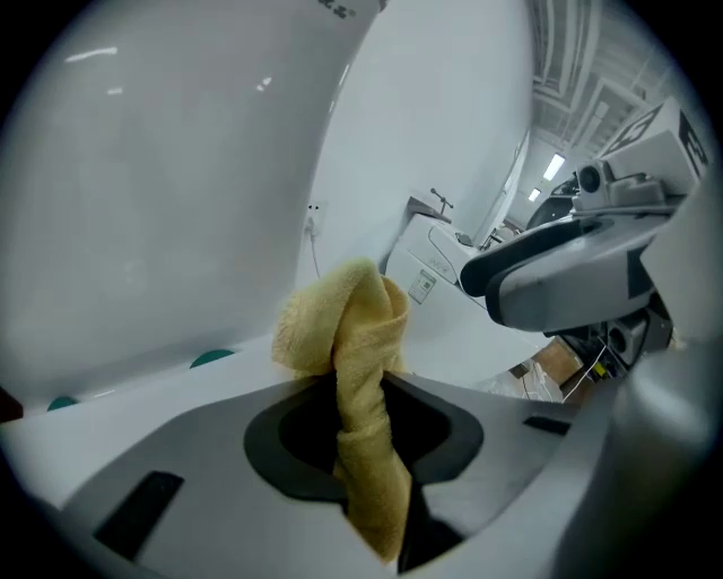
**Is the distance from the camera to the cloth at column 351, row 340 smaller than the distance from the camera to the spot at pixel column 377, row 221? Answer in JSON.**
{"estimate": true}

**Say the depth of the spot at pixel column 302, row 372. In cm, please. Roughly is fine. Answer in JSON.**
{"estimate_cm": 8}

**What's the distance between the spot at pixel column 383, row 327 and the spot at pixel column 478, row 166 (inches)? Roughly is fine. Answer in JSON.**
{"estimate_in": 48}

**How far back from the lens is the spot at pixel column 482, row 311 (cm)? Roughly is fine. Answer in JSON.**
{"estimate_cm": 42}

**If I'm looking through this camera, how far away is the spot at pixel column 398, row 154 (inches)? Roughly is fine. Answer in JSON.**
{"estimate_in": 16}

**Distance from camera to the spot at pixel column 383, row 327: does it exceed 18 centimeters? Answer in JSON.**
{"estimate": false}

